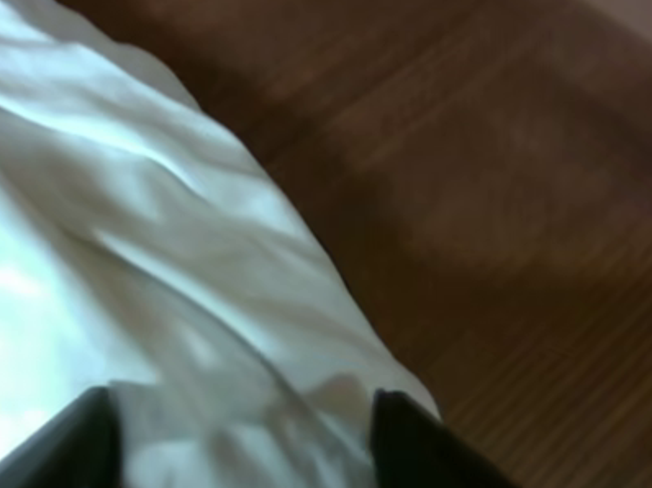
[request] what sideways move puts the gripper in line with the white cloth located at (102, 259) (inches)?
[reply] left: 1.2
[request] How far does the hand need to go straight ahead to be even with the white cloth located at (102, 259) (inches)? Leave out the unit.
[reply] 1.0
